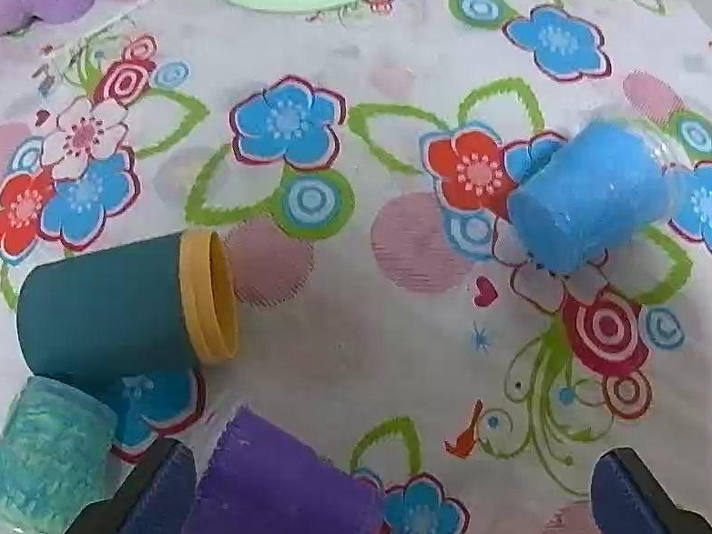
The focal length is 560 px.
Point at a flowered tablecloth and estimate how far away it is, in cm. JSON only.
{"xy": [384, 331], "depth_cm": 29.3}
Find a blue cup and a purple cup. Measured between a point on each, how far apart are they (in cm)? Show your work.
Blue cup: pixel (595, 194), depth ≈ 26.8 cm
Purple cup: pixel (285, 511), depth ≈ 20.0 cm
Difference in the image plane ≈ 19.7 cm
Depth difference = 26.8 - 20.0 = 6.8 cm
Straight-line distance = sqrt(difference in the image plane^2 + depth difference^2) = sqrt(19.7^2 + 6.8^2) = 20.8 cm
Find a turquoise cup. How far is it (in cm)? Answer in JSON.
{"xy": [36, 461], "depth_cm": 20.0}
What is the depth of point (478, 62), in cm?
38.0
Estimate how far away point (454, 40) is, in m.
0.389
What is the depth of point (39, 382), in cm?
22.3
